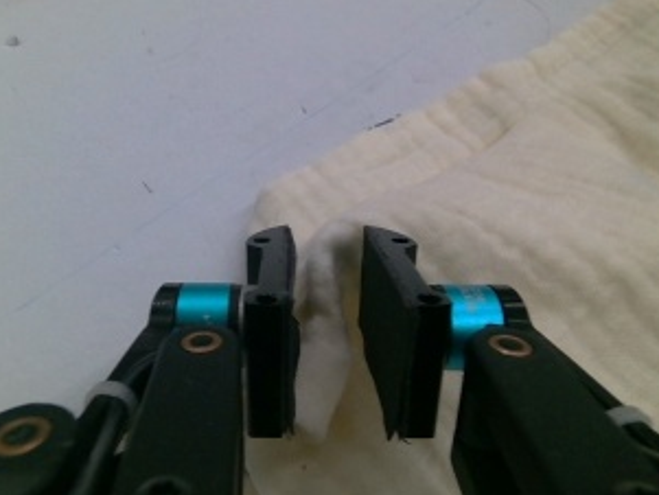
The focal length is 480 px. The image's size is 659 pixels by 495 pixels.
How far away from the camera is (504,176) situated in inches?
5.87

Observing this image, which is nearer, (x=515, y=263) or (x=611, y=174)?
(x=515, y=263)

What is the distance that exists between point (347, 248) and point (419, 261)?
2.0 centimetres

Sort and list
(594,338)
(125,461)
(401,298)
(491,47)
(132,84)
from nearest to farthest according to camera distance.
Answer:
1. (125,461)
2. (401,298)
3. (594,338)
4. (132,84)
5. (491,47)

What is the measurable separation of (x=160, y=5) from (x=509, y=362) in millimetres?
210

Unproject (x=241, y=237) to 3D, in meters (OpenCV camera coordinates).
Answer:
(-0.028, -0.003, 0.149)

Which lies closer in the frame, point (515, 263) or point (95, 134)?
point (515, 263)

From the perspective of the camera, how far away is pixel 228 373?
64 millimetres

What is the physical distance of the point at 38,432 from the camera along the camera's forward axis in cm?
5.3

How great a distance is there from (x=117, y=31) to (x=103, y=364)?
146 mm

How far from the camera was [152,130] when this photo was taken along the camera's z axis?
0.554ft

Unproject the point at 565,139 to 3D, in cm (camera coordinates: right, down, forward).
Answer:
(7.7, -3.6, 16.5)

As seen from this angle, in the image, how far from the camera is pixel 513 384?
0.066 m

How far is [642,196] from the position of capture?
144 mm

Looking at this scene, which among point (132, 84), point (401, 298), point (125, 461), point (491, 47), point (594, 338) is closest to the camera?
point (125, 461)

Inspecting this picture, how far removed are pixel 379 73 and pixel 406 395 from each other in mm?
149

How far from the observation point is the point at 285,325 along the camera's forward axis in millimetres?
77

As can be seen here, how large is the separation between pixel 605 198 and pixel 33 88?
0.658 feet

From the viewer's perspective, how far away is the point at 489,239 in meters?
0.122

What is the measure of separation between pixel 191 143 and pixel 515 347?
13.2 cm

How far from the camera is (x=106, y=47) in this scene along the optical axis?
189 millimetres

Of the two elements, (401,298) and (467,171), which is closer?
(401,298)

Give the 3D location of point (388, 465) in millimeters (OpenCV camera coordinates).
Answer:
(12, 45, 99)
